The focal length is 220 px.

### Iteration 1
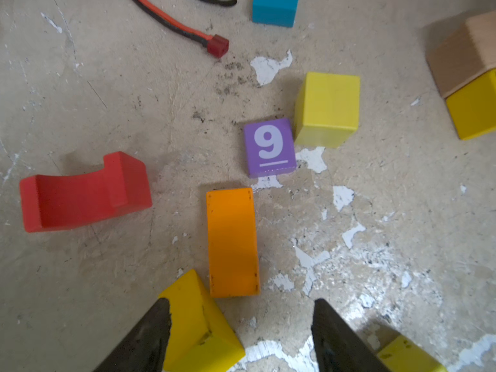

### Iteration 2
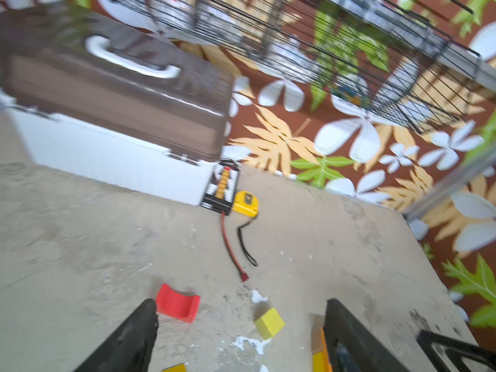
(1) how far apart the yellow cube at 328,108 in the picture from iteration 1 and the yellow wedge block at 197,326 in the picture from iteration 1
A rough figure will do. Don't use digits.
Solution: thirteen centimetres
